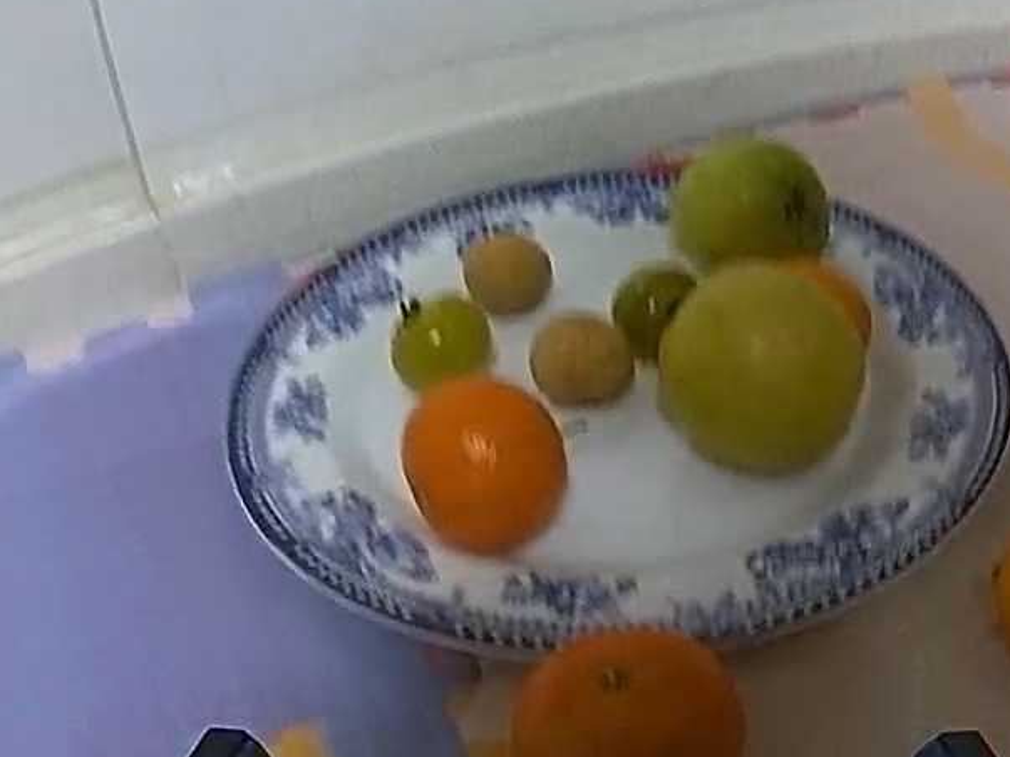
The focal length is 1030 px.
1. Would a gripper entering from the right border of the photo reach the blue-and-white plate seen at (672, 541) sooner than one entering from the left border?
yes
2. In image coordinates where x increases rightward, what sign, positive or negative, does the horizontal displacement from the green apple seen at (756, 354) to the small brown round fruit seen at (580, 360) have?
negative
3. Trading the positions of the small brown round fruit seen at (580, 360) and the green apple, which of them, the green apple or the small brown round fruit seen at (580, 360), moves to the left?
the green apple
